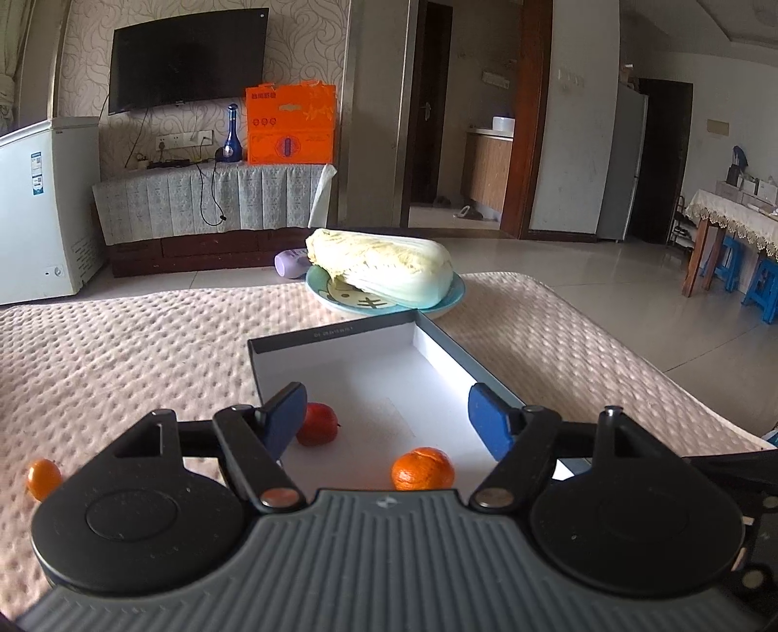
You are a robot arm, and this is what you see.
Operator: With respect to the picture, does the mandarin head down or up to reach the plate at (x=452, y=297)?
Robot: up
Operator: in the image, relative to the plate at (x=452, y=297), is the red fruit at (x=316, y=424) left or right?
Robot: left
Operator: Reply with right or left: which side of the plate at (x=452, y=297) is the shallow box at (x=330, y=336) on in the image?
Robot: left
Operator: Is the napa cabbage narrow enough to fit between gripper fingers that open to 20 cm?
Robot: yes
